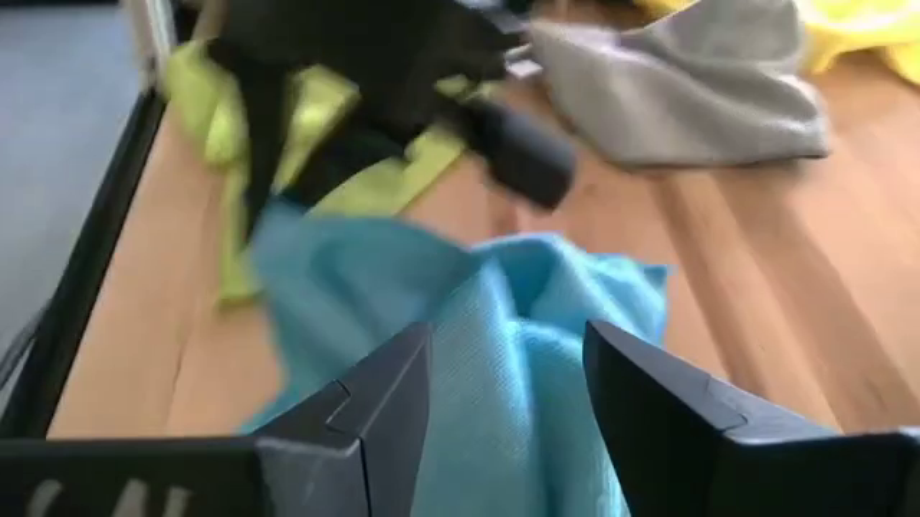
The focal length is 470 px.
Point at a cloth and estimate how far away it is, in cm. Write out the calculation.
Pixel: (679, 91)
Edge pixels: (552, 97), (794, 75)
Apparent size = √((794 − 552)² + (97 − 75)²) = 243 px
Real size ≈ 16.3 cm
Depth = focal length × real size ÷ apparent size = 470 × 16.3 ÷ 243 = 31.5 cm
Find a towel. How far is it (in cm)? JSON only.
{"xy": [851, 26], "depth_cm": 34.7}
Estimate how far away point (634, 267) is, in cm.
24.6
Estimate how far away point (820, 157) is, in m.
0.302
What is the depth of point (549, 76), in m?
0.336
